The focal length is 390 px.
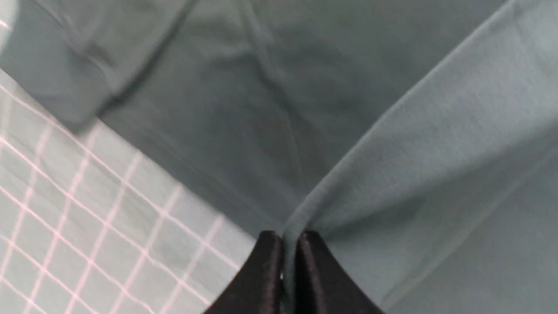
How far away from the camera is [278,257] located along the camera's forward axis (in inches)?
3.85

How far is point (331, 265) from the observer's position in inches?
3.68

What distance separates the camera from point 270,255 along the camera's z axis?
9.8 centimetres

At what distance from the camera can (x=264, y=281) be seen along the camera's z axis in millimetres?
86

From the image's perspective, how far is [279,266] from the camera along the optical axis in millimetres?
94

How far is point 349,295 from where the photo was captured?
80 millimetres

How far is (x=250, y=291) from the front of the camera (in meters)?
0.082

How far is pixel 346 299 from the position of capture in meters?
0.079

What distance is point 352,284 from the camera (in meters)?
0.085
